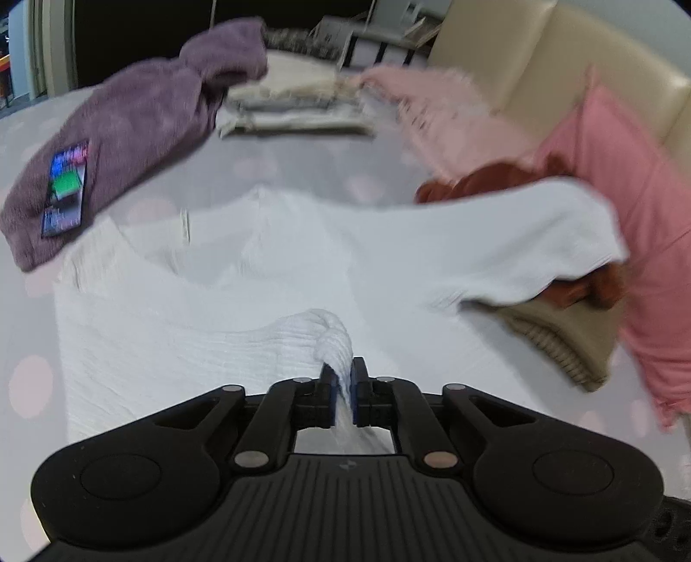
* **point column 310, row 53 behind the purple fleece at column 130, row 129 (depth):** 269 mm.
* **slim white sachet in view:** False.
